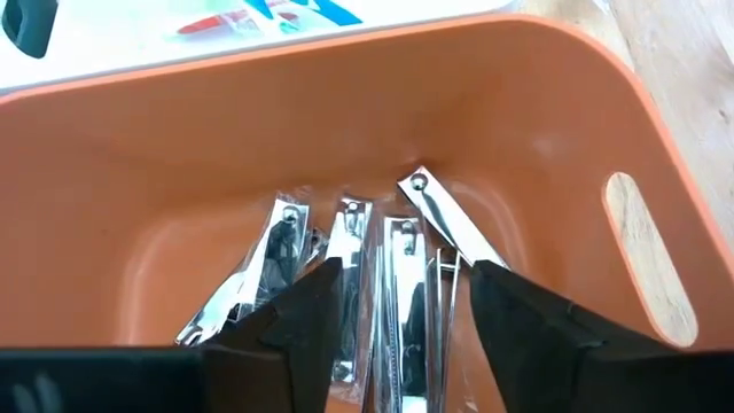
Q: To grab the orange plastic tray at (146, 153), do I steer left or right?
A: Left
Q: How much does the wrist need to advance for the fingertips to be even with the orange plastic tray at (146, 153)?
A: 4 cm
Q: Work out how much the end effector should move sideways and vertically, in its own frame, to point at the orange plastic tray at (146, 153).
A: Left by 9 cm, up by 3 cm
